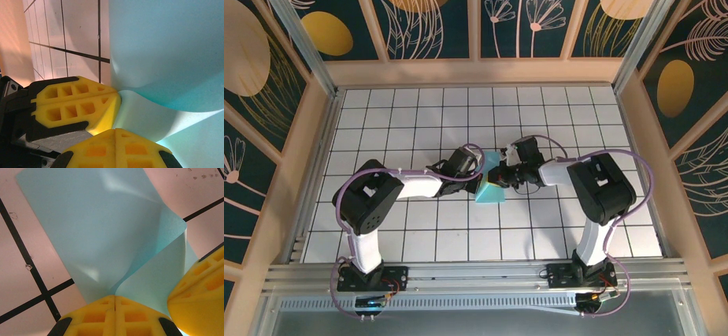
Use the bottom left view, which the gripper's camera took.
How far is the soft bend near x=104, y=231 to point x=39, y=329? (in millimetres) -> 76 millimetres
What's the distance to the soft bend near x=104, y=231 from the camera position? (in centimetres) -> 10.3 centimetres
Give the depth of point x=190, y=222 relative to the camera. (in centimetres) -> 12.4 centimetres
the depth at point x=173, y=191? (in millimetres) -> 126 millimetres
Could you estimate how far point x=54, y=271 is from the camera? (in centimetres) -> 9.0 centimetres
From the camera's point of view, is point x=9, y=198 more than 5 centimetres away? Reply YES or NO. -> YES
